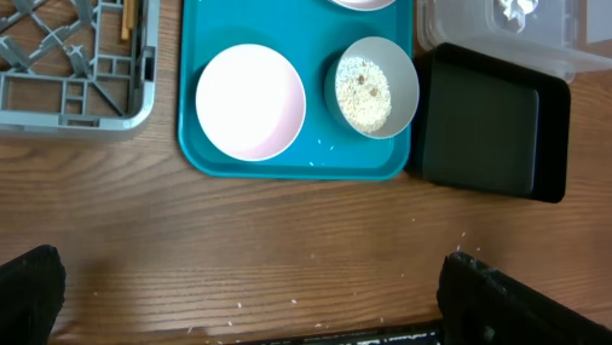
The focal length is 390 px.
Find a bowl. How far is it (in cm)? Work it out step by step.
Location: (249, 96)
Edges: (250, 44), (250, 160)
Size in pixels = 160 − 44 = 116 px
Physical size ≈ 12.1 cm
Depth = focal length × physical size / size in pixels = 390 × 12.1 / 116 = 40.7 cm
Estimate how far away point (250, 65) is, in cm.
42.1
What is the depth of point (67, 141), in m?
0.390
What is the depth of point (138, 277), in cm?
40.6
